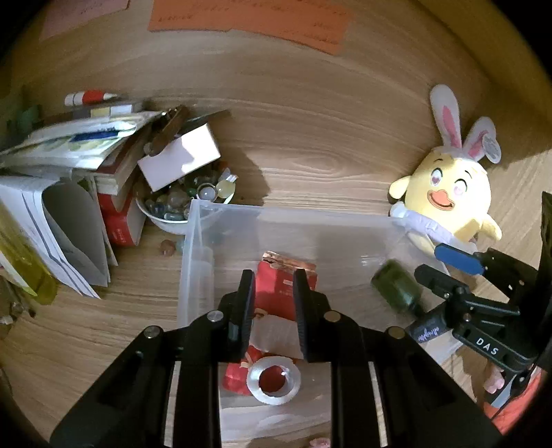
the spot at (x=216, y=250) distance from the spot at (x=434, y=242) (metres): 0.284
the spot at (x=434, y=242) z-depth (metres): 0.236
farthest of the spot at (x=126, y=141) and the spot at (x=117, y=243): spot at (x=117, y=243)
